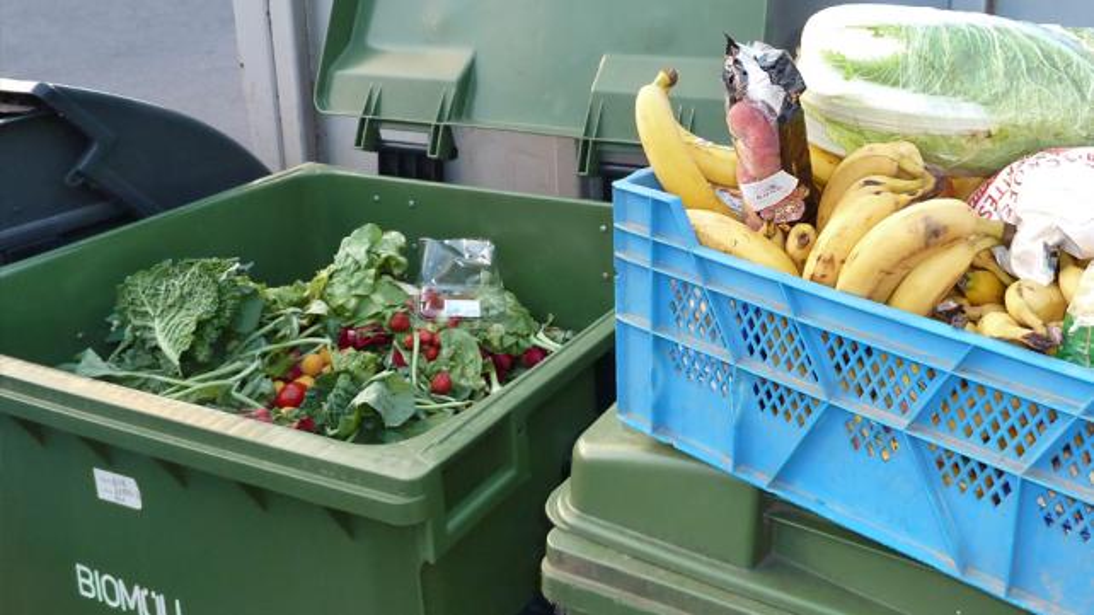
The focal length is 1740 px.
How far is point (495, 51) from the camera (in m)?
2.95
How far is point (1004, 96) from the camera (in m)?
1.91
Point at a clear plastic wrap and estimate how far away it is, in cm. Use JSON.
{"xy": [457, 278], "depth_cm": 292.9}
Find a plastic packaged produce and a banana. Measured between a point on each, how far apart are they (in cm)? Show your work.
Plastic packaged produce: at (769, 135), depth ≈ 183.6 cm
Banana: at (909, 244), depth ≈ 172.6 cm
Difference across the image ≈ 17.3 cm
Depth difference = 183.6 - 172.6 = 11.0 cm
Distance = sqrt(difference across the image^2 + depth difference^2) = sqrt(17.3^2 + 11.0^2) = 20.5 cm
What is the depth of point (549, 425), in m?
2.35
